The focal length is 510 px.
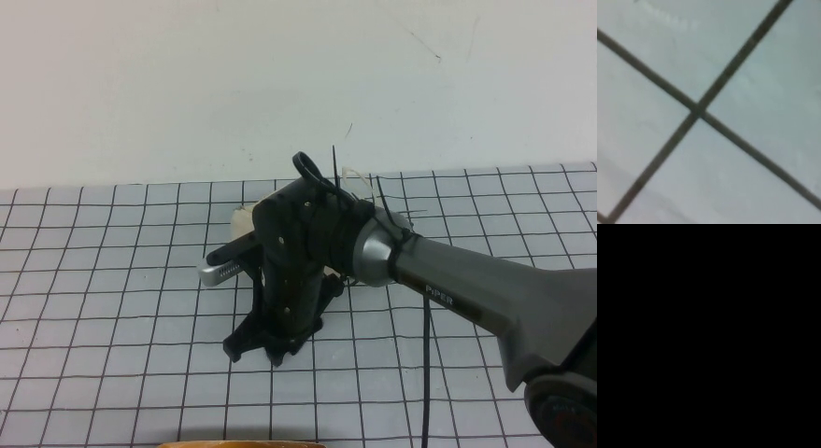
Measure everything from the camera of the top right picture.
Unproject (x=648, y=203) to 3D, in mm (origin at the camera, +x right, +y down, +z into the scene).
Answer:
(-15, 24, 134)

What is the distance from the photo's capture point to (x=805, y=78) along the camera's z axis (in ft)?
0.382

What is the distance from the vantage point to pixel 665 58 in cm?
12.1

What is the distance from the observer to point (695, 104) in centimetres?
12.3

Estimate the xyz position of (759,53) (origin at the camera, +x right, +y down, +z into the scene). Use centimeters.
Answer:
(1.2, -1.3, 11.6)

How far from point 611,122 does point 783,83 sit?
4.4 centimetres

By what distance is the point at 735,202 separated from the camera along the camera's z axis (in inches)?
5.11

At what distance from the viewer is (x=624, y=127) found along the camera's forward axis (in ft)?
0.421

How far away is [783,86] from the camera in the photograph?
0.387 ft

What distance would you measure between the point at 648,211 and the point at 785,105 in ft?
0.150

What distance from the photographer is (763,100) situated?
0.120 meters

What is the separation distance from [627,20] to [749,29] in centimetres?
2.9

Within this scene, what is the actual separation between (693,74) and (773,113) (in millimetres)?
21

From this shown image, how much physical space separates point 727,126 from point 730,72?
0.014m

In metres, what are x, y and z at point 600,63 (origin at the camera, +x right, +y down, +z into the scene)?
(-0.026, -0.012, 0.124)

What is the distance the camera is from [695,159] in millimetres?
128

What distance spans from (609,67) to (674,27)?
0.74 inches

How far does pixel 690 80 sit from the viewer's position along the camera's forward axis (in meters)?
0.121
